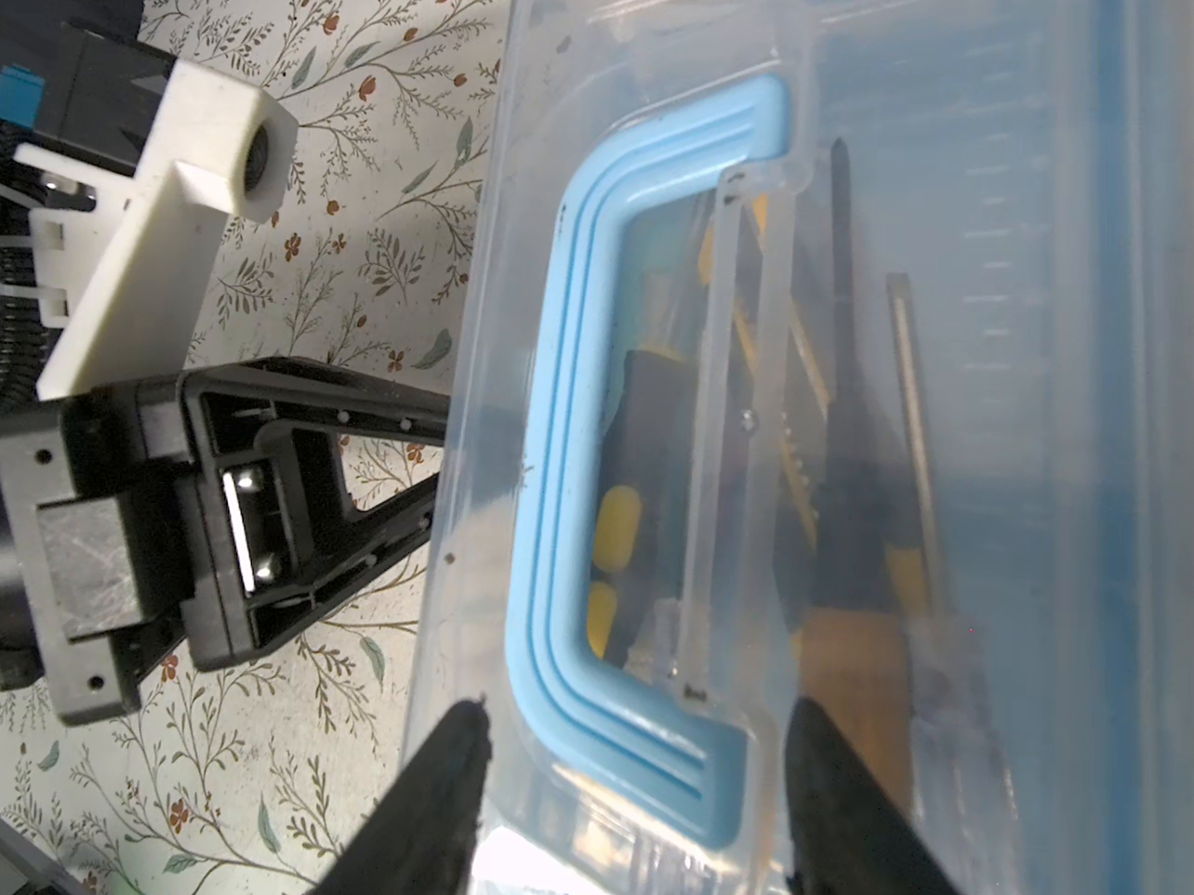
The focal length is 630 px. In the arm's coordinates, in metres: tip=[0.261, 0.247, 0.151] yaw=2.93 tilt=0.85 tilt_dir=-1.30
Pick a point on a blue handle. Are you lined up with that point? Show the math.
Blue handle: at (604, 721)
Where the gripper would land if lowered vertically: (823, 635)
Error right in the picture: about -0.018 m
Error up in the picture: about -0.004 m
Picture right, in the arm's axes = (cos(yaw), sin(yaw)) = (cos(2.93), sin(2.93)) = (-0.978, 0.210)
Picture up, in the arm's axes = (-sin(yaw), cos(yaw)) = (-0.210, -0.978)
Move = error right * picture right + error up * picture up = -0.018 * (-0.978, 0.210) + (-0.004) * (-0.210, -0.978) = (0.018, 0.000) m
Goal = tip + move = (0.261, 0.247) + (0.018, 0.000) = (0.279, 0.247) m
Distance to move = sqrt(0.018^2 + 0.000^2) = 0.018 m
Lined up (within 0.02 m)? 0.018 < 0.02, so yes
